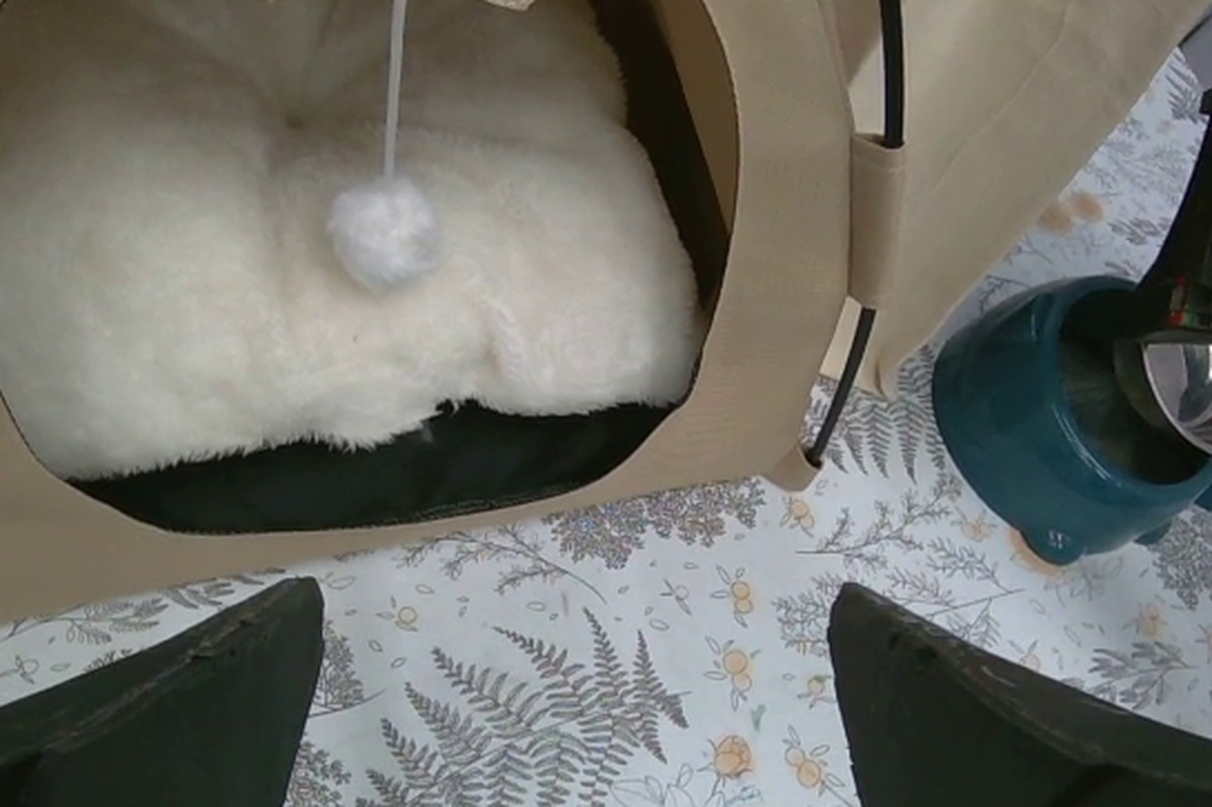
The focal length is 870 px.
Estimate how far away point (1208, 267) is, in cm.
34.6
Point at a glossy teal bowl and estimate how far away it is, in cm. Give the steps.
Location: (1050, 445)
Edges: (1007, 300), (1126, 544)
Size in the image = √((1126 − 1007)² + (544 − 300)²) = 271 px
Real size ≈ 15.3 cm
Depth = focal length × real size ÷ size in the image = 870 × 15.3 ÷ 271 = 49.1 cm
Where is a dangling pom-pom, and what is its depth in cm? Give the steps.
Location: (383, 225)
Edges: (368, 183), (402, 285)
Size in the image = √((402 − 368)² + (285 − 183)²) = 108 px
Real size ≈ 3.6 cm
Depth = focal length × real size ÷ size in the image = 870 × 3.6 ÷ 108 = 29.0 cm
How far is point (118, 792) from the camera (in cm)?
8.5
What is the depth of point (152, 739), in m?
0.092
